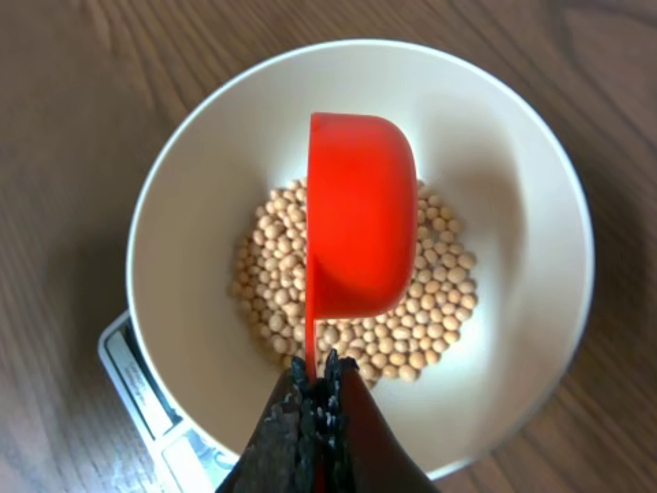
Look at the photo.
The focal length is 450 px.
In terms of distance to the camera, between the red scoop located at [359, 206] and the point at [616, 434] the larger belongs to the point at [616, 434].
The camera is separated from the point at [221, 226] by 21.6 cm.
The range from the camera to the point at [355, 299] is 10.9 cm.
The camera is separated from the point at [110, 238] by 29.0 cm.
Behind the point at [364, 228], at a greater camera distance, sits the point at [242, 362], by 9.3 cm.
The range from the camera to the point at [615, 100] is 26.4 cm.
The real-world distance between the red scoop located at [359, 206] and the point at [242, 362] is approximately 12.0 cm.
